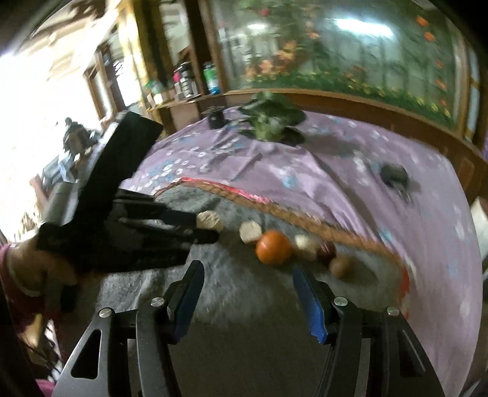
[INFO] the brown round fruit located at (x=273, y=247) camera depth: 17.3 centimetres
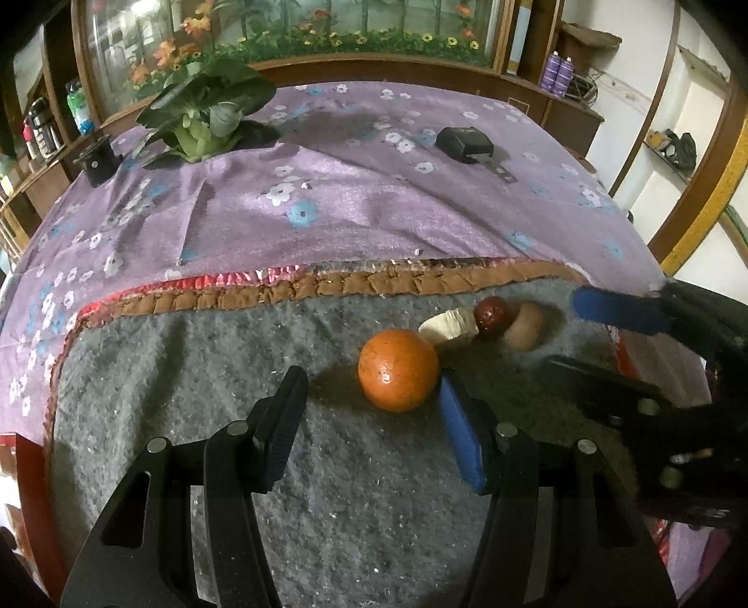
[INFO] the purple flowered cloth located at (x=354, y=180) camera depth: 19.4 centimetres
